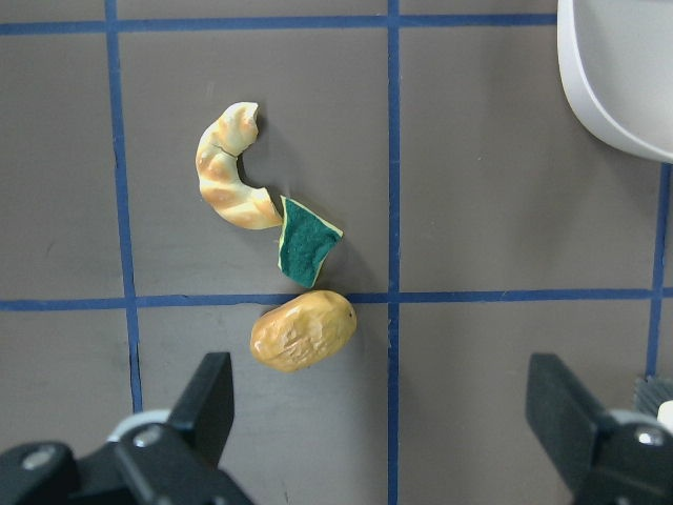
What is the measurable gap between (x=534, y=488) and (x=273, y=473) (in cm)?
24.2

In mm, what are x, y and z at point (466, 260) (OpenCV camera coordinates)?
(113, 8, 438)

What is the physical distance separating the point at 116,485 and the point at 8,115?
455 mm

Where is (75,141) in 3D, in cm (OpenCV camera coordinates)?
(-23.7, -9.8, 43.3)

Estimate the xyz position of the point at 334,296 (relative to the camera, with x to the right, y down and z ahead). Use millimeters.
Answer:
(-5, 38, 416)

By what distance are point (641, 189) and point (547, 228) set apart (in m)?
0.091

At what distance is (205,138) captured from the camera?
1.347 feet

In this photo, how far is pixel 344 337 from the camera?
1.321 ft

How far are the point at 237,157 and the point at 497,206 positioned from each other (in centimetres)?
23.5

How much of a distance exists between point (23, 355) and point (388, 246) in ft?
1.151

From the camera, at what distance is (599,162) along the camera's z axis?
0.431 meters

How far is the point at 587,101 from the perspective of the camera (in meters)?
0.374

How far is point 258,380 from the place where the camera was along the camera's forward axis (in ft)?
1.474

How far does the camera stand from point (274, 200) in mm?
436

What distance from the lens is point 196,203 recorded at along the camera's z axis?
437mm

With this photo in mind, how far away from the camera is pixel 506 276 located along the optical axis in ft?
1.437

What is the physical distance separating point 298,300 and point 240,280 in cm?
6.8

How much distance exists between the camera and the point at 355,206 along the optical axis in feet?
1.431

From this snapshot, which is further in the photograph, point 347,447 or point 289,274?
point 347,447
